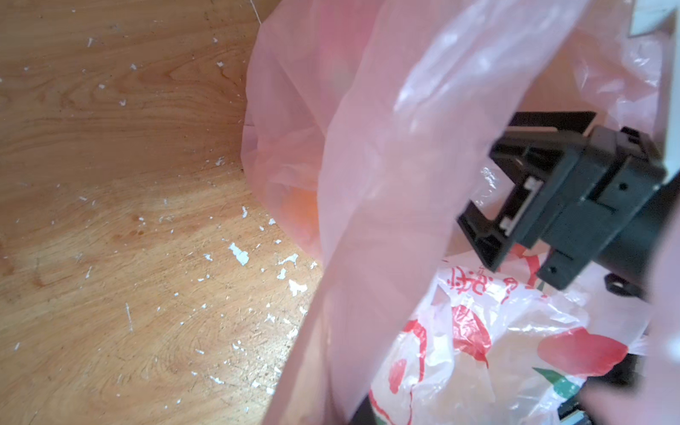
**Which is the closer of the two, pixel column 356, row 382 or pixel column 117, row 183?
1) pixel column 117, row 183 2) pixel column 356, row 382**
2)

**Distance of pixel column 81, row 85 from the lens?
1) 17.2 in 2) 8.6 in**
2)

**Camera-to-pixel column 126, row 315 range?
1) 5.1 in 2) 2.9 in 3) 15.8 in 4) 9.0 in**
4)

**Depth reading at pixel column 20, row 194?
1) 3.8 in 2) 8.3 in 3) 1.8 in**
2)

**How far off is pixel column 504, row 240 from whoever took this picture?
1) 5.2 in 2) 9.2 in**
1)

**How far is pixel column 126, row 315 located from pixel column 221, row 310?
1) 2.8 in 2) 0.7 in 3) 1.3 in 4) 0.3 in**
1)

